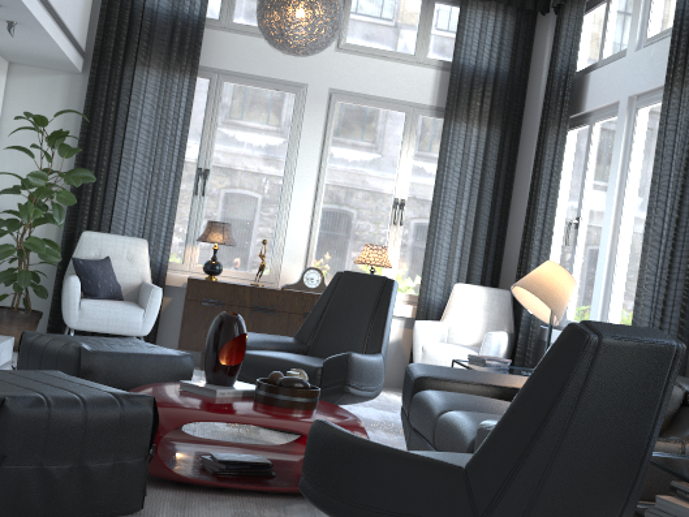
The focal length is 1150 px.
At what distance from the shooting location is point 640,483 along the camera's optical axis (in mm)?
2912

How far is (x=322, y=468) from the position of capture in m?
3.02

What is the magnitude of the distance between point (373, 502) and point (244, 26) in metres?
5.94

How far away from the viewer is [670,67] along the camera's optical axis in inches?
231

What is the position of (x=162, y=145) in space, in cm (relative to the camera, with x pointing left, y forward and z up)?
(125, 813, 78)

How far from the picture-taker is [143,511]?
374cm

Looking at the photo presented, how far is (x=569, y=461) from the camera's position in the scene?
271cm

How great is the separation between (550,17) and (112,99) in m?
3.24

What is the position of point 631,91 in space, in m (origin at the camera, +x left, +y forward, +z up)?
(-1.71, 6.74, 1.00)

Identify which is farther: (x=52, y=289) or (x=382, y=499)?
(x=52, y=289)

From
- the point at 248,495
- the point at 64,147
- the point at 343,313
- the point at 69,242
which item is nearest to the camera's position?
the point at 248,495

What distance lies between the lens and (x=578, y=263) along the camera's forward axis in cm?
748

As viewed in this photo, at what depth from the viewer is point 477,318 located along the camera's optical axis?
818 cm

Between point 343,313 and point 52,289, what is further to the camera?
point 52,289

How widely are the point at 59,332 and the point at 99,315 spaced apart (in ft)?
2.66

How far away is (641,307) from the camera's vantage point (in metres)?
5.74

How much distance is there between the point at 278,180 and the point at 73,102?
1493 mm

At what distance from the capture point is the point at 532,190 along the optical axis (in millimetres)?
8242

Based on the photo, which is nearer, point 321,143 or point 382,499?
point 382,499

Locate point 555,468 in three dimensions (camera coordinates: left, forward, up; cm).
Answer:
(-50, 269, -50)

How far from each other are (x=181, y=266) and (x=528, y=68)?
2.90 m

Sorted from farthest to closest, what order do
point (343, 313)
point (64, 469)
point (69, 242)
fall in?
1. point (69, 242)
2. point (343, 313)
3. point (64, 469)

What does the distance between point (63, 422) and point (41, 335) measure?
1.81 m
